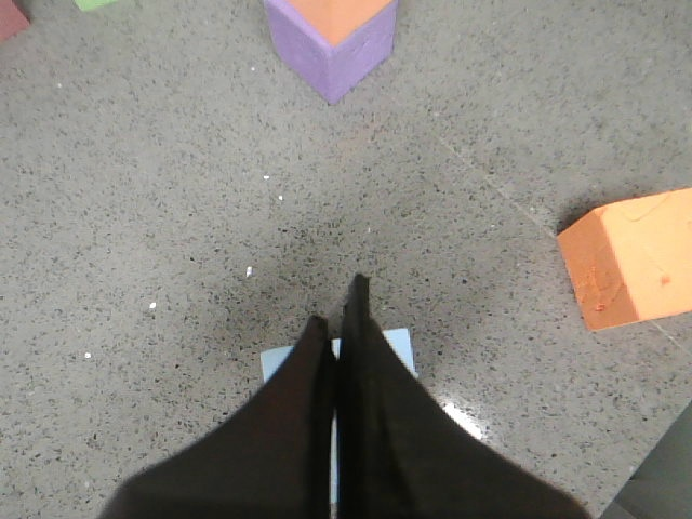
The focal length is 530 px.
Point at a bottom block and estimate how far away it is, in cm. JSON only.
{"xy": [332, 69], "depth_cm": 33.2}
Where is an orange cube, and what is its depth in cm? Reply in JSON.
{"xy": [628, 251], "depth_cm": 27.8}
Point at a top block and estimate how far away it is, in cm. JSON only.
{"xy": [335, 18], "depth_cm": 29.0}
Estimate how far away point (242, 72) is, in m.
0.378
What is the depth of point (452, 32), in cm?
38.7
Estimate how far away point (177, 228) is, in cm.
34.6
